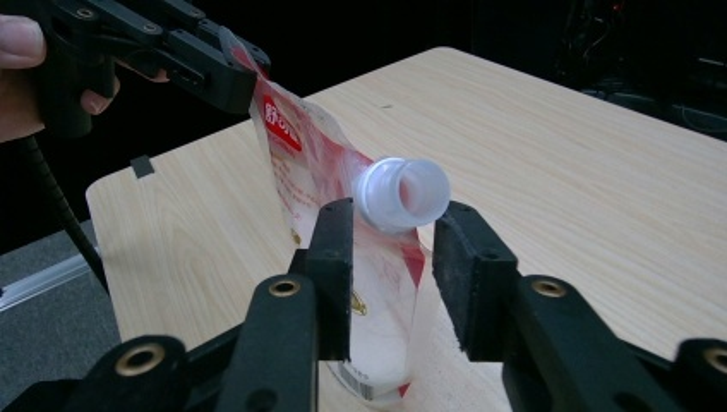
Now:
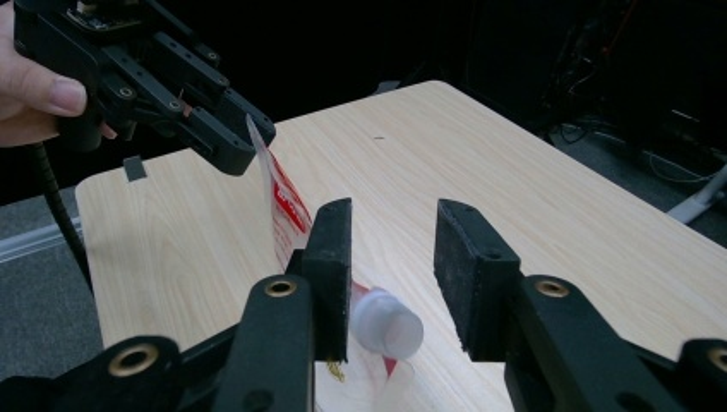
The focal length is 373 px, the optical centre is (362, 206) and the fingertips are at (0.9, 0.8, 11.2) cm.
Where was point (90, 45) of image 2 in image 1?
out of view
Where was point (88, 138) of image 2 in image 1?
[76, 122]
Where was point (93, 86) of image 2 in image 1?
[46, 18]
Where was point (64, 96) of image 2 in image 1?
[16, 39]
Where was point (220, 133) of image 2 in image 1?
[208, 54]
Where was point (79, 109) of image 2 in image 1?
[38, 51]
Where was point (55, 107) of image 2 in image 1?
[9, 55]
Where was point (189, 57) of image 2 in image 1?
out of view
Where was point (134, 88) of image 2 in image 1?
[95, 10]
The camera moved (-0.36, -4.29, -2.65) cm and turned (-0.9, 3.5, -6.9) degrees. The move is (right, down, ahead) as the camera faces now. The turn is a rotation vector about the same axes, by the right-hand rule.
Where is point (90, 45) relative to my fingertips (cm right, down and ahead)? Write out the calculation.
In image 1: out of view, so can't triangulate
Depth ≈ 18.4 cm
Right of the camera ≈ -13.6 cm
Down from the camera ≈ -8.0 cm
Offset = (right, down, depth) - fingertips = (-13.6, -8.0, 18.4) - (0.9, 0.8, 11.2) = (-14.5, -8.8, 7.2) cm
Between the fingers? no
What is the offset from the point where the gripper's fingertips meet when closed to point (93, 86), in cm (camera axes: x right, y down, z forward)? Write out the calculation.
In image 1: (46, 18)
Lens distortion: small
With the camera's turn undone = (46, 18) rotated by (0.9, -3.5, 6.9) degrees = (29, -41)
Parallax in y = -41 - 86 = -127 px
Pixels from centre = -41 - 206 = -247 px
Depth = (focal length · move down - pixels from centre · move ahead) / parallax = (373 · (-4.29) - (-247) · (-2.65)) / (-127) = (-1600.17 - 654.55) / (-127) = -2254.72 / (-127) = 17.8 cm
Right of the camera ≈ -13.0 cm
Down from the camera ≈ -5.8 cm
Offset = (right, down, depth) - fingertips = (-13.0, -5.8, 17.8) - (0.9, 0.8, 11.2) = (-13.9, -6.6, 6.6) cm
Between the fingers? no
